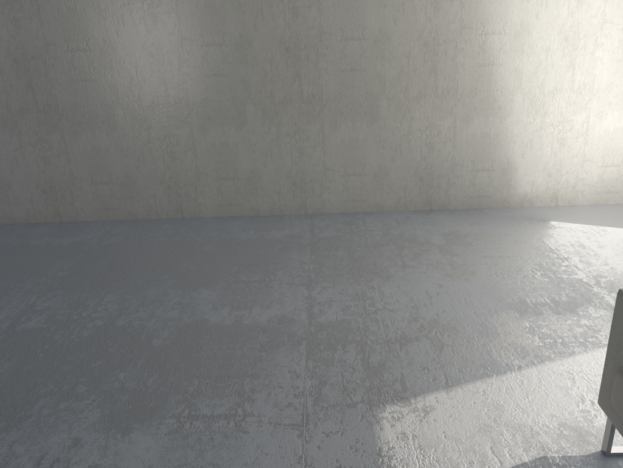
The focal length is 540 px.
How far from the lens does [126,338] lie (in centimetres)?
266

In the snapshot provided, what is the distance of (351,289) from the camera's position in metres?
3.06

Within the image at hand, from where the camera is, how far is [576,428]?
77.0 inches

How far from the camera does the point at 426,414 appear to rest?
206cm

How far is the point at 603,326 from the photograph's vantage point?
2.59 meters

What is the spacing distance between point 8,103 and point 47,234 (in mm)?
1020

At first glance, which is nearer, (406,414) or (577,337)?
(406,414)

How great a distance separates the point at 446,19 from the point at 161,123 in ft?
7.30

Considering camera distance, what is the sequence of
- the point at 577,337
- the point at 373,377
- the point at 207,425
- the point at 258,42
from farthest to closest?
the point at 258,42 → the point at 577,337 → the point at 373,377 → the point at 207,425

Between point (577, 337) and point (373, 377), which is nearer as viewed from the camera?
point (373, 377)

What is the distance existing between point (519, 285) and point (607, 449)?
4.28 feet

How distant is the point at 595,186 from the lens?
425 centimetres

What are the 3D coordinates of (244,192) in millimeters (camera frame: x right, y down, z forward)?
(-531, -327, 4299)

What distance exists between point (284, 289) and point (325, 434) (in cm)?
122

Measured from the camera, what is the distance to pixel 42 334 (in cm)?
272

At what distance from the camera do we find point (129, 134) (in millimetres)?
4143

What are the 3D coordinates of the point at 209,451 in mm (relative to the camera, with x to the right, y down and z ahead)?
(-361, 771, 1913)

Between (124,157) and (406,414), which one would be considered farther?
(124,157)

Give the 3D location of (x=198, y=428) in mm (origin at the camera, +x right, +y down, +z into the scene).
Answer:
(-426, 731, 2028)

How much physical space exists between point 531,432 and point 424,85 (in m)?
2.73

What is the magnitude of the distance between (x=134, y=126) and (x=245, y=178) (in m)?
0.93

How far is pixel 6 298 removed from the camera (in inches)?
123

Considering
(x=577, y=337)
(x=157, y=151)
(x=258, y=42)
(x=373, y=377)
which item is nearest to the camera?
(x=373, y=377)
